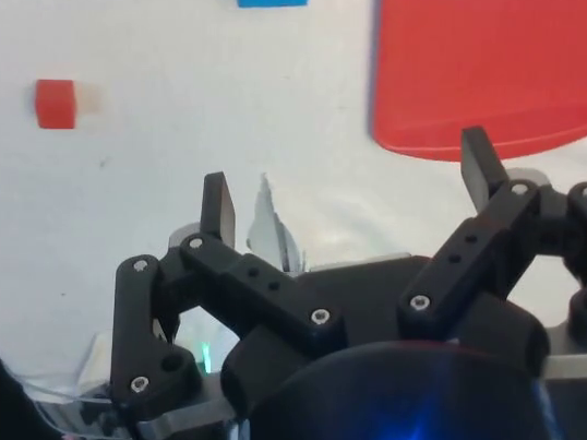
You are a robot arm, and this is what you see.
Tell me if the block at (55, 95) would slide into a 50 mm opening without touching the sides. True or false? true
